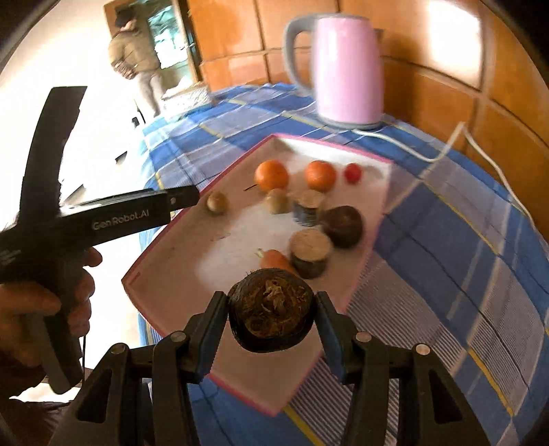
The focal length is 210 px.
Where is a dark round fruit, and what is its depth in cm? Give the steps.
Location: (271, 305)
Edge pixels: (229, 311), (314, 309)
Span in pixels = √((314 − 229)² + (311 − 309)²) = 85 px
Real span ≈ 4.4 cm
Depth = focal length × real span ÷ span in pixels = 210 × 4.4 ÷ 85 = 10.9 cm
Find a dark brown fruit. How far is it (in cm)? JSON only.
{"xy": [342, 223], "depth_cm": 18.4}
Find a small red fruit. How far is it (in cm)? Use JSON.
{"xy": [353, 172], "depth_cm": 23.6}
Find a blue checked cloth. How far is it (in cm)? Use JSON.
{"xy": [448, 279], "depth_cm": 16.1}
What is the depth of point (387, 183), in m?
0.205
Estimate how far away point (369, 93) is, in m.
0.287
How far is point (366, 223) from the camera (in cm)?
20.8
